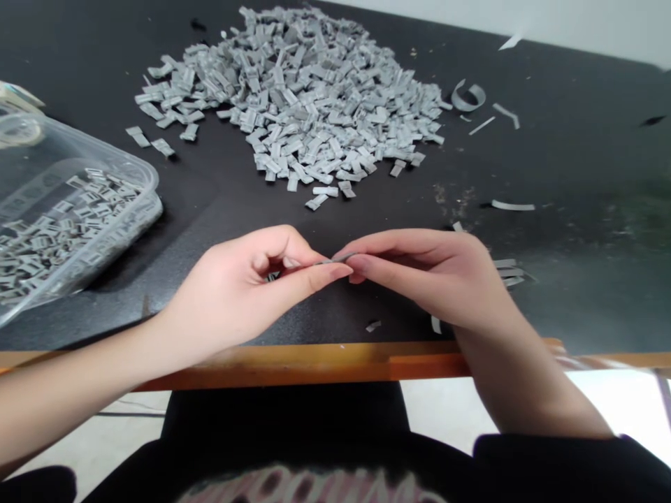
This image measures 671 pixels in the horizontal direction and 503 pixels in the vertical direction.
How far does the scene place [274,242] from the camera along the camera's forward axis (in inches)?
4.52

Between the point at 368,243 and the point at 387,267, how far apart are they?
23 millimetres

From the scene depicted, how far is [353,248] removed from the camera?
0.454 ft

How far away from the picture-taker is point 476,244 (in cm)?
13.9

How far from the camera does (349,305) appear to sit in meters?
0.22

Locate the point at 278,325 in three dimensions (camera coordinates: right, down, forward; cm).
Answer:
(-5.4, 9.2, 20.1)

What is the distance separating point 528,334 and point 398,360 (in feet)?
0.37

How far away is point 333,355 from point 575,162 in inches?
17.57

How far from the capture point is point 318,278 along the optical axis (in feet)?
0.40

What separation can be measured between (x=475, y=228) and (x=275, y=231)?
250 mm

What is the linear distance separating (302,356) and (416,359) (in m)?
0.11

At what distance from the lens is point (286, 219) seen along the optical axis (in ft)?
0.71

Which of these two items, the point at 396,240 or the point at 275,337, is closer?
the point at 396,240

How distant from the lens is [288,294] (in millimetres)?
113

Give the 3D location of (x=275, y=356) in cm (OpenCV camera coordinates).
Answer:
(-5.5, 12.7, 19.4)

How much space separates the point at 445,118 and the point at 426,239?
0.921 ft

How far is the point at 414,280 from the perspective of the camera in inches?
4.97

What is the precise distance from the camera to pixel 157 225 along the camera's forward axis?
0.19 metres

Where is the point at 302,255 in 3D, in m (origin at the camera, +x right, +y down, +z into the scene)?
(-0.020, 0.003, 0.126)
